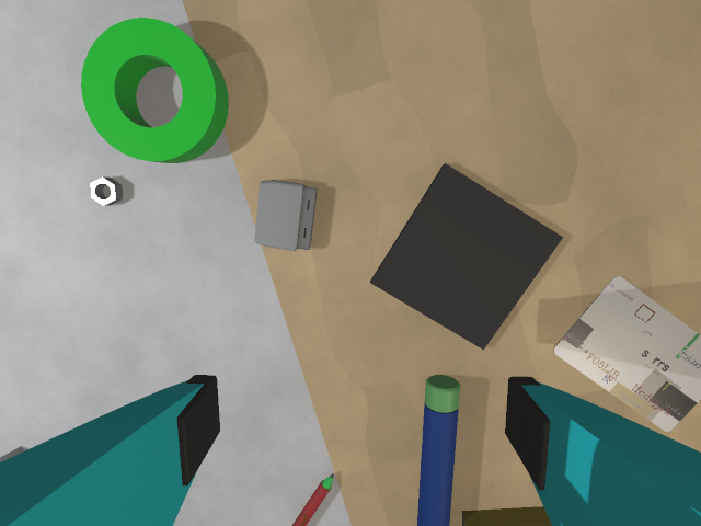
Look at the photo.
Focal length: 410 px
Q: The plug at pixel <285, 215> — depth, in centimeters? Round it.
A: About 21 centimeters.
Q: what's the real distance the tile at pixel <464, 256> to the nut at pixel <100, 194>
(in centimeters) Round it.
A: Around 19 centimeters.
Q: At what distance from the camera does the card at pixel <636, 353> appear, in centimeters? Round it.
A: I'd estimate 23 centimeters.
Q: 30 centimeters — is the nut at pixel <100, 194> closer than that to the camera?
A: Yes.
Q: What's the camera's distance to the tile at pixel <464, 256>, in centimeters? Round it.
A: Its depth is about 21 centimeters.
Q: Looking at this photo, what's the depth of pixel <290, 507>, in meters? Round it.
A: Roughly 0.25 meters.
